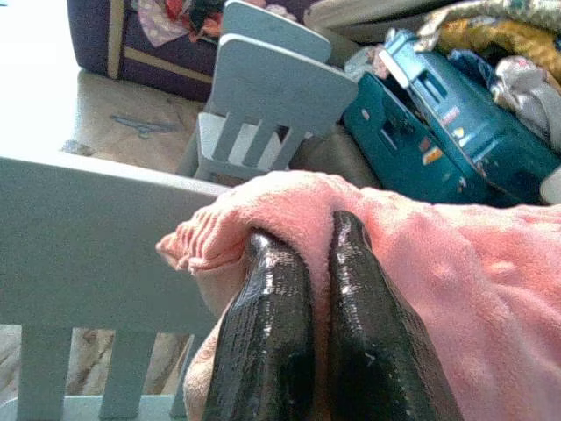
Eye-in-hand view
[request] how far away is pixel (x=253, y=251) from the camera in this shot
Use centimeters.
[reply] Approx. 7.9 cm.
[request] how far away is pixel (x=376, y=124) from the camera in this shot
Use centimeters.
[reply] Approx. 98.9 cm.
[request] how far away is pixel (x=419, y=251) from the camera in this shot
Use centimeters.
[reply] Approx. 10.8 cm.
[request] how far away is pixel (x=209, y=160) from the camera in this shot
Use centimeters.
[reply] Approx. 101.5 cm.
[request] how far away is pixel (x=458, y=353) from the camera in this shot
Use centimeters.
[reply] Approx. 9.1 cm.
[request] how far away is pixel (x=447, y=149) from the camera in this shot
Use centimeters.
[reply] Approx. 75.2 cm.
